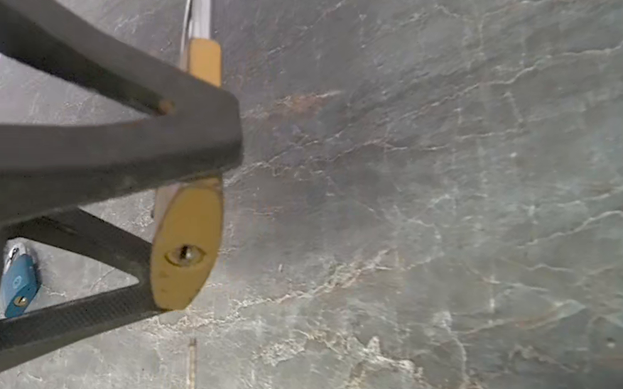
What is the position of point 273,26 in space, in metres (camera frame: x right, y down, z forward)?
(-0.024, -0.088, 0.289)

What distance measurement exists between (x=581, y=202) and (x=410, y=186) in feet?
0.174

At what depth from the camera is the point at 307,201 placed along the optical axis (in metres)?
0.226

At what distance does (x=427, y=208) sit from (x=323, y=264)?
44 millimetres

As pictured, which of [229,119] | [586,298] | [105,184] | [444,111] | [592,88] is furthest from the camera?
[444,111]

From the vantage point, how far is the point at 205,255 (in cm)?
11.9

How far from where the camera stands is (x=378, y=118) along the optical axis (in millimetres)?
224

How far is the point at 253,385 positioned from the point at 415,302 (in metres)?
0.074

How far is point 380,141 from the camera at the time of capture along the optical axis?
219mm

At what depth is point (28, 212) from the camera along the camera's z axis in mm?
77

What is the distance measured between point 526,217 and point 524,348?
4.0 cm

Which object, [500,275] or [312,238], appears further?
[312,238]

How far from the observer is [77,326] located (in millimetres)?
126

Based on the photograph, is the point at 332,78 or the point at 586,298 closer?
the point at 586,298

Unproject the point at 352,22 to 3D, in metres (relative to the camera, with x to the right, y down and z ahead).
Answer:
(0.016, -0.076, 0.256)

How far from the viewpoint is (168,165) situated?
0.302ft

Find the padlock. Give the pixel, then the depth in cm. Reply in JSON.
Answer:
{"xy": [186, 243], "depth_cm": 11.4}

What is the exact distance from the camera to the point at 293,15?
0.929ft
